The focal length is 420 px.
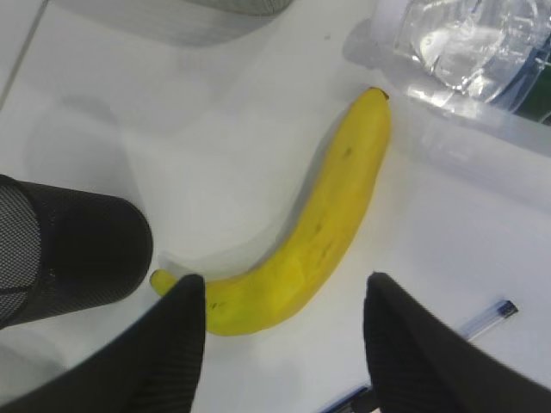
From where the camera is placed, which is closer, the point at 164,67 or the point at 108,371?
the point at 108,371

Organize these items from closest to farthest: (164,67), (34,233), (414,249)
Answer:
(34,233)
(414,249)
(164,67)

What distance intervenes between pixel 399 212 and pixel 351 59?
0.109m

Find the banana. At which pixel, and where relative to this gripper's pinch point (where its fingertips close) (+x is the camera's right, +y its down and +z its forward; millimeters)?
(331, 224), offset (29, -14, 121)

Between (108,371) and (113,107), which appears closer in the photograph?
(108,371)

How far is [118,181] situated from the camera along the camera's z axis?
319 millimetres

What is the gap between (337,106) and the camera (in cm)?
28.8

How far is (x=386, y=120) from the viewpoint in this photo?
9.99 inches

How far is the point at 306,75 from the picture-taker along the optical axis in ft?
0.971

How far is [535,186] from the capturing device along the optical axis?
254mm

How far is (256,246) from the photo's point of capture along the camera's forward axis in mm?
288

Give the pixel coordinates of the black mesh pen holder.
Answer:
[70, 249]

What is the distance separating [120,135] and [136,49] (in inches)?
2.70

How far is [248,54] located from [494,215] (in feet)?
0.645

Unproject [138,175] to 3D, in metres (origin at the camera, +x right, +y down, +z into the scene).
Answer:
(-0.103, -0.013, 0.315)

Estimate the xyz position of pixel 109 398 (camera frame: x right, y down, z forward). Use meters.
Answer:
(-0.025, 0.031, 0.064)

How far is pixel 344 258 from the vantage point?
273mm

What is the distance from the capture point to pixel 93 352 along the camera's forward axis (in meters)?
0.306

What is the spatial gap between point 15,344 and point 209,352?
0.155m
